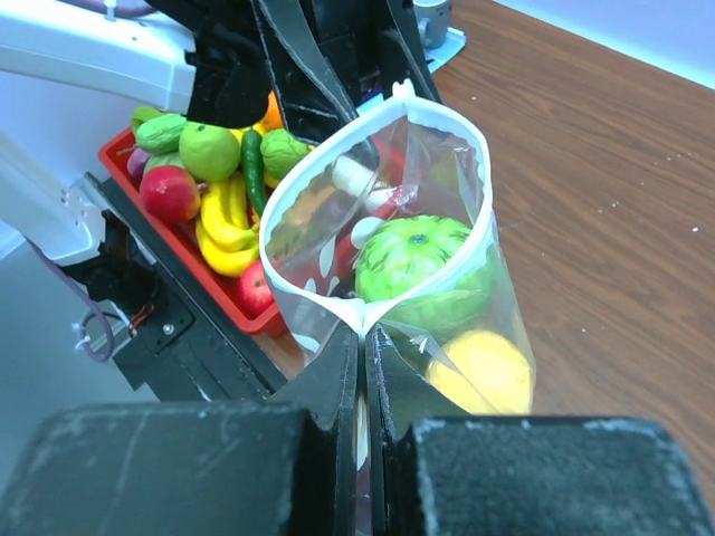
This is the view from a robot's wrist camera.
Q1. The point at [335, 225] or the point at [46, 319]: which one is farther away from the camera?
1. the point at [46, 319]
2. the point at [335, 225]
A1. 1

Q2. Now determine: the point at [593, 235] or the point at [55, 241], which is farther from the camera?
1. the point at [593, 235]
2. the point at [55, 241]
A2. 1

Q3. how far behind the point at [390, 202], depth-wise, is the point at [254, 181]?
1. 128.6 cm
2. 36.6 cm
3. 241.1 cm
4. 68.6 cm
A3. 2

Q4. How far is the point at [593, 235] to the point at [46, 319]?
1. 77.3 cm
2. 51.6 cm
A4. 1

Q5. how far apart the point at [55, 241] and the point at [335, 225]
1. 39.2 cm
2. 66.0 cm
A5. 1

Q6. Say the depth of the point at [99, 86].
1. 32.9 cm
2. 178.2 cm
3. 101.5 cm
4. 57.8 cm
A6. 1

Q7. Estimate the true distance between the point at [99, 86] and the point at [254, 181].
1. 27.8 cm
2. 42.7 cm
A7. 1

